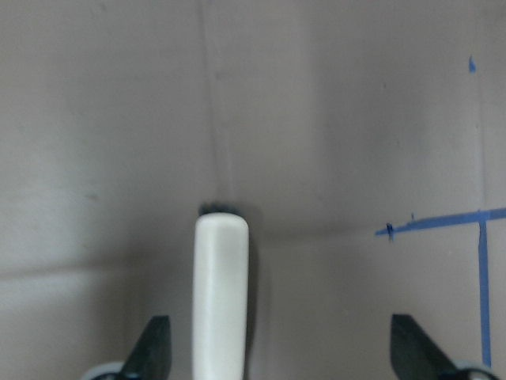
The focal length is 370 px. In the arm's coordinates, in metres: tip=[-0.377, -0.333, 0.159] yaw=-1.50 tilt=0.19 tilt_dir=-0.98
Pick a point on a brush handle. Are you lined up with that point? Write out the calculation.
Brush handle: pixel (220, 264)
Where the gripper would land: (247, 267)
Error right in the picture: about -0.020 m
Error up in the picture: about 0.003 m
Picture right, in the arm's axes = (cos(yaw), sin(yaw)) = (cos(-1.50), sin(-1.50)) = (0.071, -0.997)
Picture up, in the arm's axes = (-sin(yaw), cos(yaw)) = (0.997, 0.071)
Move = error right * picture right + error up * picture up = -0.020 * (0.071, -0.997) + 0.003 * (0.997, 0.071) = (0.002, 0.020) m
Goal = tip + move = (-0.377, -0.333) + (0.002, 0.020) = (-0.375, -0.313) m
Distance to move = sqrt(0.002^2 + 0.020^2) = 0.02010 m
Lined up (within 0.02 m)? 0.02010 >= 0.02, so no
